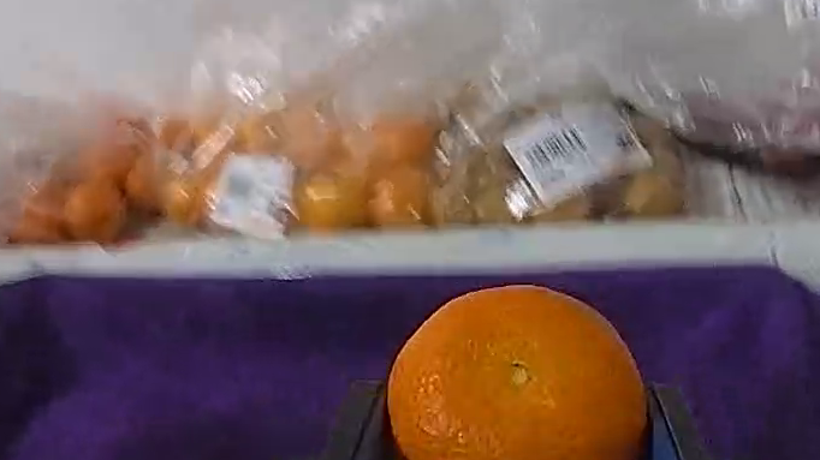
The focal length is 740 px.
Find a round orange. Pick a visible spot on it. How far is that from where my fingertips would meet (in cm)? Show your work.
Where the fingertips would meet: pixel (521, 418), depth ≈ 12.9 cm
Round orange: pixel (517, 404), depth ≈ 10.2 cm
Ahead = object depth - fingertip depth = 10.2 - 12.9 = -2.7 cm
Right of the fingertips ≈ -0.1 cm
Down from the fingertips ≈ -1.0 cm
Distance = √(ahead² + right² + down²) = √((-2.7)² + (-0.1)² + (-1.0)²) = 2.9 cm
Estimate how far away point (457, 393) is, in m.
0.104
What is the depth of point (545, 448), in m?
0.101
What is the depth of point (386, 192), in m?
0.323
